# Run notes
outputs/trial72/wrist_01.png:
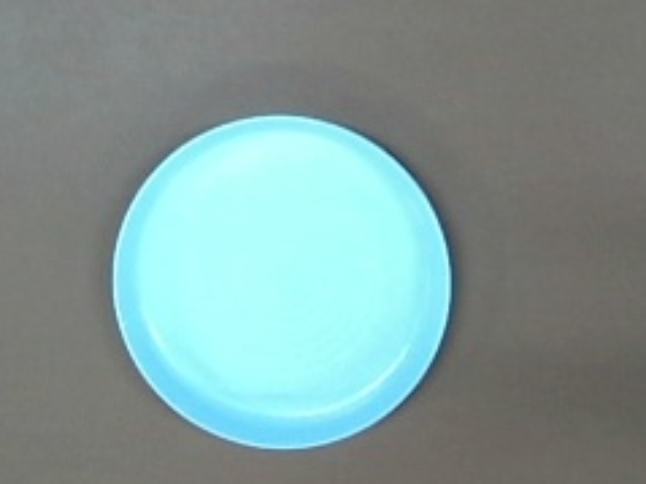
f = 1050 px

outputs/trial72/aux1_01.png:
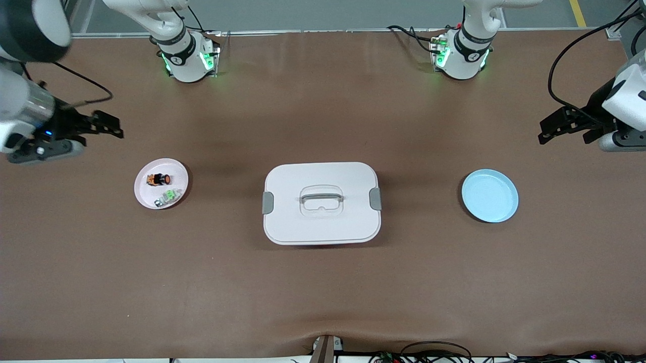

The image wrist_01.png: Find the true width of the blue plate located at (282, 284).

~18.7 centimetres.

